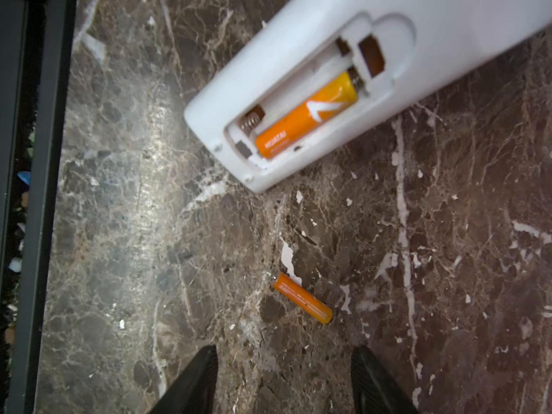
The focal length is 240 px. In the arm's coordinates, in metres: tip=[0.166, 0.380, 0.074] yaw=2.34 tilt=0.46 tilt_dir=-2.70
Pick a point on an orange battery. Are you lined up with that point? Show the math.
Orange battery: at (286, 286)
Spot straight below the gripper: (265, 302)
Offset right in the picture ≈ 0.013 m
Offset up in the picture ≈ 0.012 m
Picture right, in the arm's axes = (cos(yaw), sin(yaw)) = (cos(2.34), sin(2.34)) = (-0.696, 0.718)
Picture up, in the arm's axes = (-sin(yaw), cos(yaw)) = (-0.718, -0.696)
Move = offset right × picture right + offset up × picture up = 0.013 × (-0.696, 0.718) + 0.012 × (-0.718, -0.696) = (-0.018, 0.001) m
New position = tip + move = (0.166, 0.380) + (-0.018, 0.001) = (0.148, 0.381) m
Length of the move = √((-0.018)² + 0.001²) = 0.018 m
Lined up (within 0.02 m)? 0.018 < 0.02, so yes
